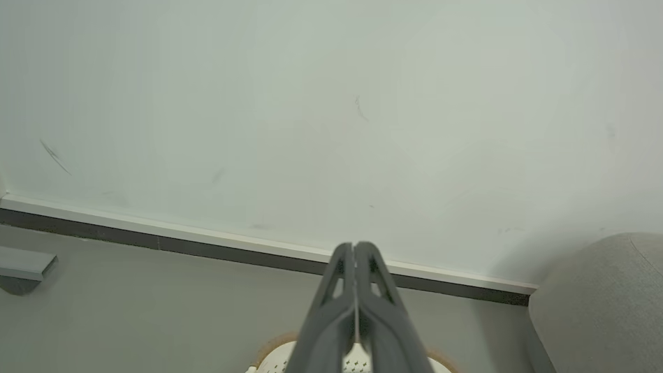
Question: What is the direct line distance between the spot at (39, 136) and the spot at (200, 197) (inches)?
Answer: The spot at (39, 136) and the spot at (200, 197) sit about 10.3 inches from each other.

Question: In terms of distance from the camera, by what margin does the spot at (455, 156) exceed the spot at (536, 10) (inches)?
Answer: The spot at (455, 156) is farther from the camera than the spot at (536, 10) by 4.6 inches.

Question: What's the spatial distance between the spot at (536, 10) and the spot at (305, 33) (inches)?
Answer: The spot at (536, 10) and the spot at (305, 33) sit about 12.2 inches from each other.

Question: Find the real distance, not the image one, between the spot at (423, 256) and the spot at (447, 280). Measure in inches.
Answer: Between the spot at (423, 256) and the spot at (447, 280), the distance is 3.5 inches.

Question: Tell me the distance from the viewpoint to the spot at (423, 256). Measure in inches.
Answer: The distance from the camera to the spot at (423, 256) comes out to 27.6 inches.

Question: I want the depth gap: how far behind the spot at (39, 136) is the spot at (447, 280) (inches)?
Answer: Taking the spot at (39, 136) as the reference, the spot at (447, 280) is farther away by 6.5 inches.

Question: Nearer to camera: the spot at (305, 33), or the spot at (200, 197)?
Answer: Between the spot at (200, 197) and the spot at (305, 33), the nearer to the camera turns out to be the spot at (305, 33).

